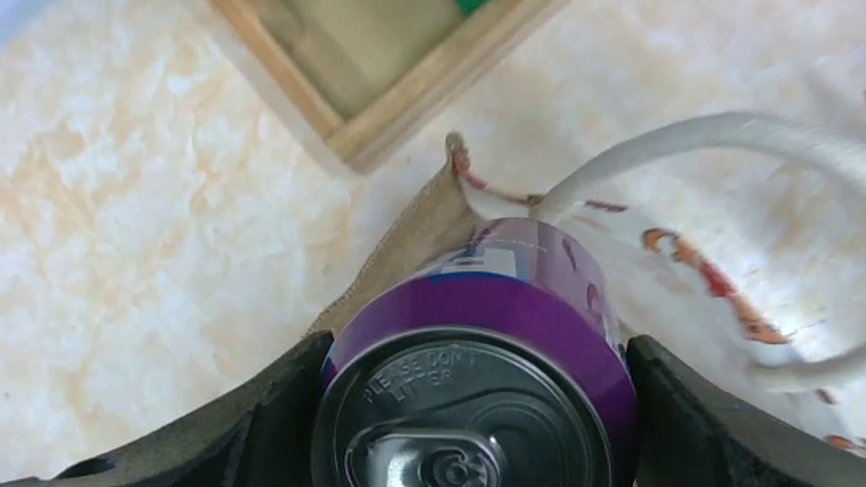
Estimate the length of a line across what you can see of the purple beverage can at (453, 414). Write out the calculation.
Actual size ~ 5.8 cm
Edge pixels: (318, 414), (636, 414)
Apparent size = 636 - 318 = 318 px
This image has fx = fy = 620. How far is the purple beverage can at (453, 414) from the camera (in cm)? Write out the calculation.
Depth = focal length * actual size / apparent size = 620 * 5.8 / 318 = 11.3 cm
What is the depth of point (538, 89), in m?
0.390
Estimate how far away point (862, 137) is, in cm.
37.4
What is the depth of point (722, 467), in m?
0.081
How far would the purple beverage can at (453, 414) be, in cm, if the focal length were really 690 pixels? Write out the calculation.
Depth = focal length * actual size / apparent size = 690 * 5.8 / 318 = 12.6 cm
